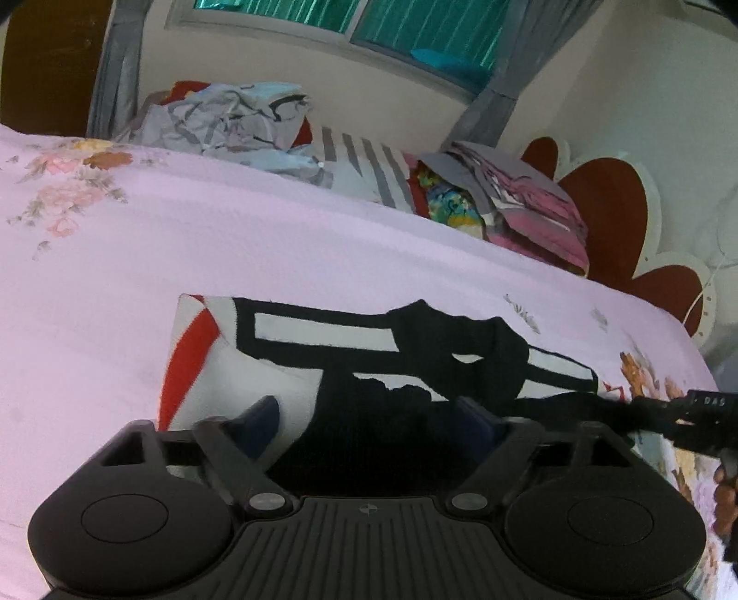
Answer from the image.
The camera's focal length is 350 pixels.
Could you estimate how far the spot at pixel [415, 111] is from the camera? It's about 1522 mm away.
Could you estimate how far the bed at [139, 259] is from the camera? It's about 222 mm away.
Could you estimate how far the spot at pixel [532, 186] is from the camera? It's about 978 mm away.
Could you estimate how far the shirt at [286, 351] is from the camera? It's about 221 mm away.
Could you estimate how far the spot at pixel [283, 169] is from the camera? It's about 844 mm away.
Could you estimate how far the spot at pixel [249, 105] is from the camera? It's about 969 mm away.
